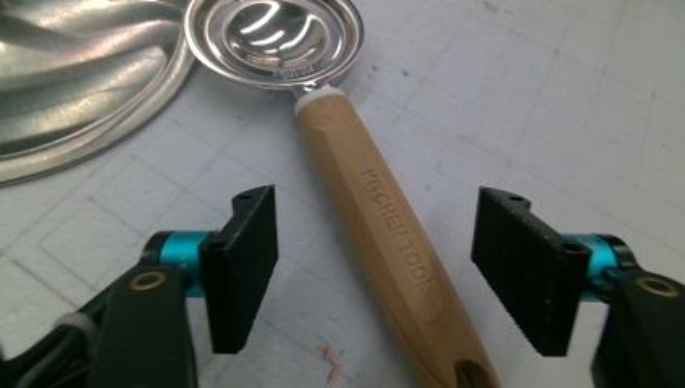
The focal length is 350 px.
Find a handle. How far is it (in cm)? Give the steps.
Pixel: (412, 286)
Opposite edges: (360, 261), (422, 230)
Size in the image = √((422 - 360)² + (261 - 230)²) = 69 px
Physical size ≈ 2.1 cm
Depth = focal length · physical size / size in the image = 350 · 2.1 / 69 = 10.7 cm
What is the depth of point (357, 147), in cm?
11.4
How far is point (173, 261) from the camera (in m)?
0.071
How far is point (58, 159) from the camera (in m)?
0.121
